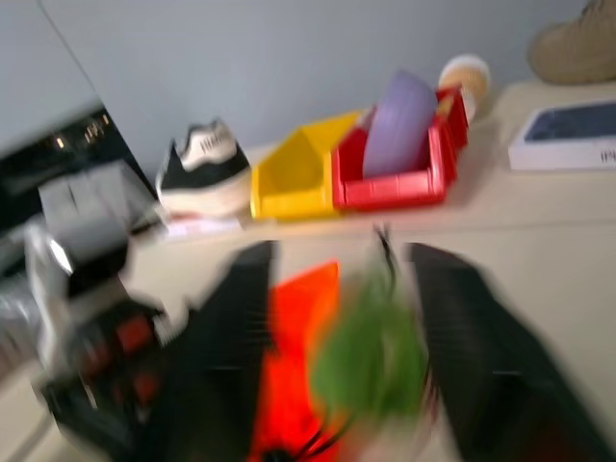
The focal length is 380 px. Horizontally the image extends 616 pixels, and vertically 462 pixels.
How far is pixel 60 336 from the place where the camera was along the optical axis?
0.703 ft

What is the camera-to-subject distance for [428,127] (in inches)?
15.19

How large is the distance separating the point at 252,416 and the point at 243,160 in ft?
1.51

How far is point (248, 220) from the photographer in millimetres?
529

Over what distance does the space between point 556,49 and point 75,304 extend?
59.2 centimetres

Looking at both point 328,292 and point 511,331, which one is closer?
point 511,331

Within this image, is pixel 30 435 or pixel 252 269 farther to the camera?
pixel 30 435

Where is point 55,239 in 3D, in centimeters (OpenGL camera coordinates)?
(-12.2, -0.4, -18.6)

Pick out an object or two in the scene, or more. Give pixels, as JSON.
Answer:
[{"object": "tag", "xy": [371, 366]}]

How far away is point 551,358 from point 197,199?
493 mm

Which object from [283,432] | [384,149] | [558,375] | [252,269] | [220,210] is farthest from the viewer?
[220,210]

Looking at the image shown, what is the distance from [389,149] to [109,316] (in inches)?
11.40

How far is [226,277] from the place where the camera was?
0.08m

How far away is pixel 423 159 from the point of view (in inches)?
15.67

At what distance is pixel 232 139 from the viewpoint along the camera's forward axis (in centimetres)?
50.0

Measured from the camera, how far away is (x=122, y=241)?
208 millimetres

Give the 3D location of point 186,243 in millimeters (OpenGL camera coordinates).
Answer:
(-170, -20, -555)

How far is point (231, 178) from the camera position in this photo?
48.9cm
